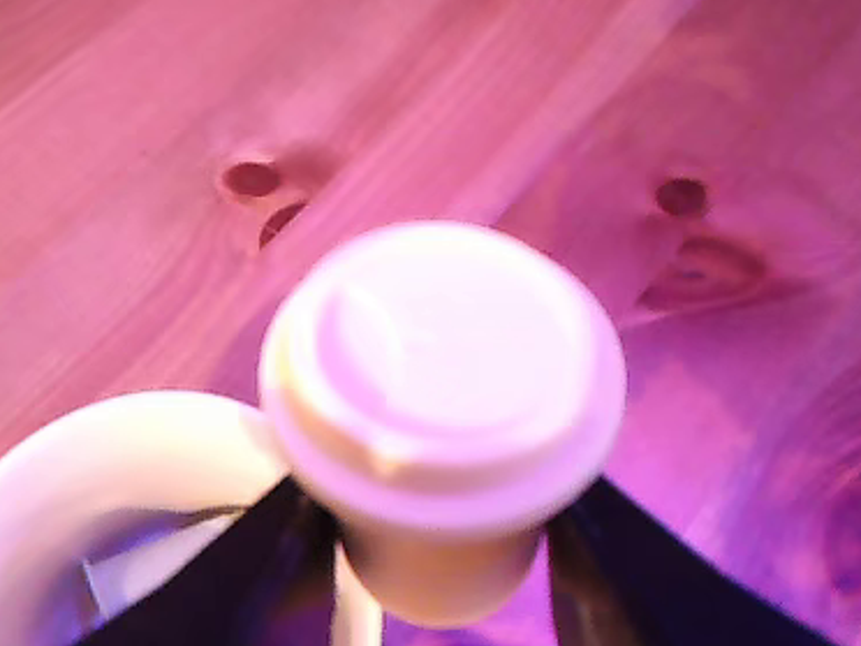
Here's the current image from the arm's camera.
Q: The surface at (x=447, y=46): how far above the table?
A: About 0.0 centimeters
